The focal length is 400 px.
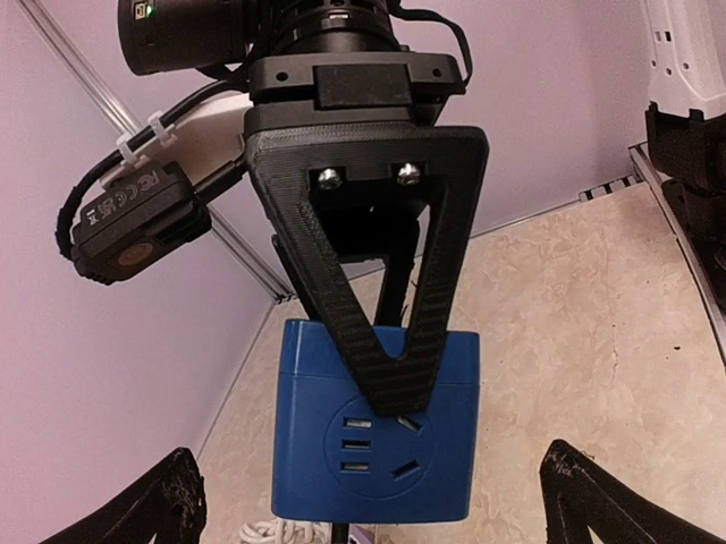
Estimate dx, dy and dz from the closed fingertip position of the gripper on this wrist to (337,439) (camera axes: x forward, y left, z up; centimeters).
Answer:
(0.7, 0.8, 0.6)

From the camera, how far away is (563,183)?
0.547m

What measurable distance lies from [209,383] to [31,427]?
33.7 cm

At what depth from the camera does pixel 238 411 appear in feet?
1.989

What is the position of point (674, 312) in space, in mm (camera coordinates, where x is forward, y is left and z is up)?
(292, -286, -36)

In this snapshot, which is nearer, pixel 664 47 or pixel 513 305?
pixel 664 47

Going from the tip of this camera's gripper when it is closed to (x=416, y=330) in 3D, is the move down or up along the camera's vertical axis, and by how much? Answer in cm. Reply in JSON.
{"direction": "up", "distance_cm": 3.6}

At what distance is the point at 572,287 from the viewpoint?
15.55 inches

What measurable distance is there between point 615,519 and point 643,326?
1.065 feet

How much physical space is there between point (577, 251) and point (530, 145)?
7.41 inches

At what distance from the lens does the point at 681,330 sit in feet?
0.906

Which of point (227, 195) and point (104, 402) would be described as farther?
point (227, 195)

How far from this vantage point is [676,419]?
0.231 m

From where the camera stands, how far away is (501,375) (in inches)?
14.81

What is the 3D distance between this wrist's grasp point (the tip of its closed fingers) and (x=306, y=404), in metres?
0.024

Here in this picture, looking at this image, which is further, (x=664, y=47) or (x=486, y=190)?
(x=486, y=190)

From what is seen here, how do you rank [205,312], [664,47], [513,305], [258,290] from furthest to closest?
[258,290] > [205,312] > [513,305] > [664,47]

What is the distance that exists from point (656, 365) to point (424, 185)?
0.305m

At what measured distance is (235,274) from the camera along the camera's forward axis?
803 millimetres

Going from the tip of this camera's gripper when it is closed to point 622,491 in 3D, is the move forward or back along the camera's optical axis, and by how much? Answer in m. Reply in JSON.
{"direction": "back", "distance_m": 0.031}

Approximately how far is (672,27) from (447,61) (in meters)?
0.259

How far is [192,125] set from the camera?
125mm

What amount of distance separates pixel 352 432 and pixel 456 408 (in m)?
0.030

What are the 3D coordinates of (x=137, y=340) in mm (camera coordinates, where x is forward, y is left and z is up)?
(591, 378, -113)

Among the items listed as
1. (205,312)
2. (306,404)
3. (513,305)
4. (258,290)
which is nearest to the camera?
(306,404)

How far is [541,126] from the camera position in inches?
19.78

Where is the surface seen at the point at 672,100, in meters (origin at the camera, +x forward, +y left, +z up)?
(0.231, -0.244, 0.136)
